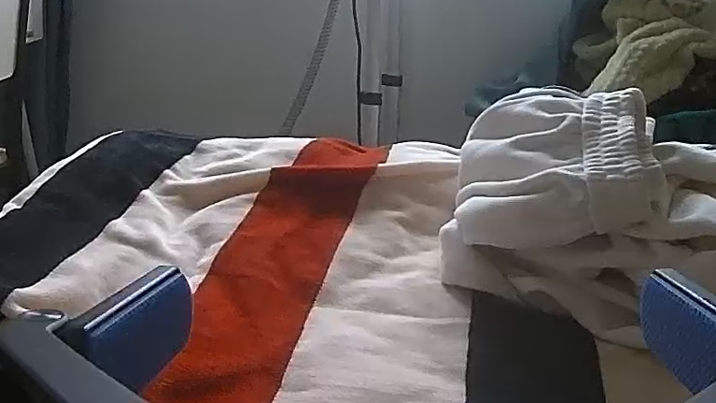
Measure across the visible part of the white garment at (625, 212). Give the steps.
Real span ~ 15.3 cm
Endpoints: (585, 327), (651, 142)
Span in the image = sqrt((651 - 585)**2 + (327 - 142)**2) = 196 px
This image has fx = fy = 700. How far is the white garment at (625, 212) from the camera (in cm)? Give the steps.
Distance = focal length * real span / span in the image = 700 * 15.3 / 196 = 54.6 cm
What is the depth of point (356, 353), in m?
0.450
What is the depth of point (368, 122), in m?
1.604
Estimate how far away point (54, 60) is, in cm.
177.7
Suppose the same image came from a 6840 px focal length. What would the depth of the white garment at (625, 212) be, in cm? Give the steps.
Distance = focal length * real span / span in the image = 6840 * 15.3 / 196 = 533.9 cm
